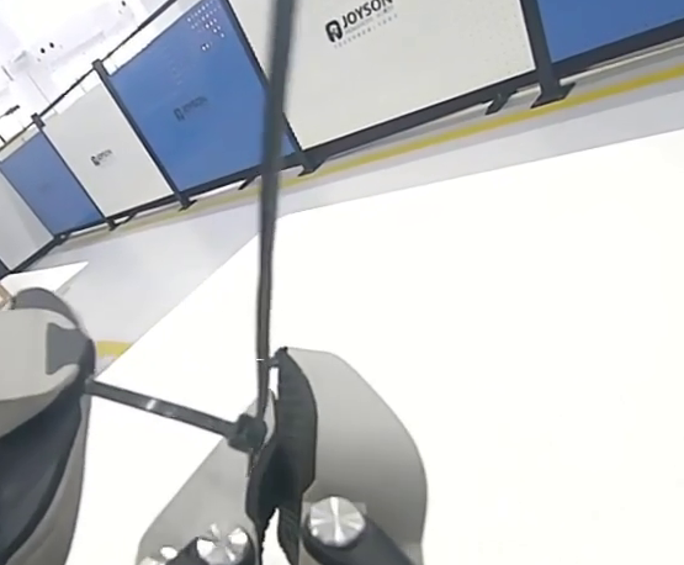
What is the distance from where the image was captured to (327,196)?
2.80m

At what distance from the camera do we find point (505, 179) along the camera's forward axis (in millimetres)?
532

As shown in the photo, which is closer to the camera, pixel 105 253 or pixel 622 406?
pixel 622 406

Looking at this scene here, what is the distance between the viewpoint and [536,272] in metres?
0.39

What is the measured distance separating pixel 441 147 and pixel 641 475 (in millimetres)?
2467

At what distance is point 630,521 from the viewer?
212 millimetres

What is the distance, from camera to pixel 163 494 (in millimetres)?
359

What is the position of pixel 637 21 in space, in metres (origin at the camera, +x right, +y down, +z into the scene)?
(1.034, -0.872, 2.303)

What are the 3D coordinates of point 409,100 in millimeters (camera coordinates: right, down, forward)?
(316, -803, 2875)

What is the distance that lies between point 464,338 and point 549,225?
4.92 inches

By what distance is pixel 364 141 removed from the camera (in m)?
3.10

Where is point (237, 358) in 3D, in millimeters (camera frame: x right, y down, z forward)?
(-88, 68, 478)

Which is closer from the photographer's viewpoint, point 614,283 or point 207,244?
point 614,283

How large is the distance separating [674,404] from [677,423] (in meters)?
0.01

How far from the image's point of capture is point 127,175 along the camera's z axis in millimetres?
4164

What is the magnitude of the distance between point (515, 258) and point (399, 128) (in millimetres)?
2663

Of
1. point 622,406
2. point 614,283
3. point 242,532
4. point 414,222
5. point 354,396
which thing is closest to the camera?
point 242,532

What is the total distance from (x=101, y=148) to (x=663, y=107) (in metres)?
3.46

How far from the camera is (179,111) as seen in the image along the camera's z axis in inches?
140.75

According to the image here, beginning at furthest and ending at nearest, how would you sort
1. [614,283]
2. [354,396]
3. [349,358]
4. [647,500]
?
[349,358] → [614,283] → [647,500] → [354,396]

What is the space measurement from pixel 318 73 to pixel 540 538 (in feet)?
9.81

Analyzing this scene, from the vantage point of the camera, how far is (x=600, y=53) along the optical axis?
94.94 inches

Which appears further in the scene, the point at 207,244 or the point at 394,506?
the point at 207,244
